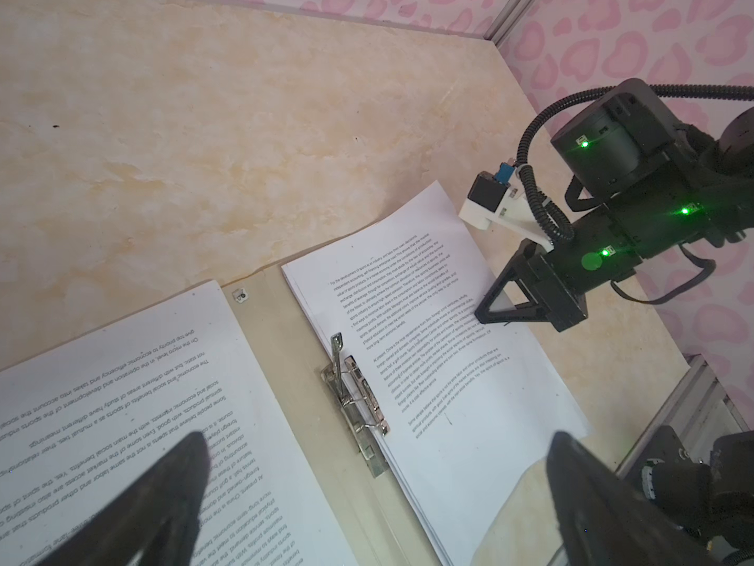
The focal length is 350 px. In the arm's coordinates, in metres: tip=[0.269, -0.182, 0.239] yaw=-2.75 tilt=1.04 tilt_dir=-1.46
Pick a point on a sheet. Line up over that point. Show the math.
Sheet: pixel (477, 400)
Where the gripper would land: (245, 460)
Error right in the image ~ 0.234 m
Error up in the image ~ 0.051 m
Image right, in the arm's axes = (cos(yaw), sin(yaw)) = (cos(-2.75), sin(-2.75)) = (-0.924, -0.382)
Image up, in the arm's axes = (-sin(yaw), cos(yaw)) = (0.382, -0.924)
Move = error right * image right + error up * image up = 0.234 * (-0.924, -0.382) + 0.051 * (0.382, -0.924) = (-0.197, -0.137) m
Goal = tip + move = (0.269, -0.182) + (-0.197, -0.137) = (0.072, -0.319) m
Distance to move = sqrt((-0.197)**2 + (-0.137)**2) = 0.240 m
Already lined up (within 0.02 m)? 0.240 >= 0.02, so no
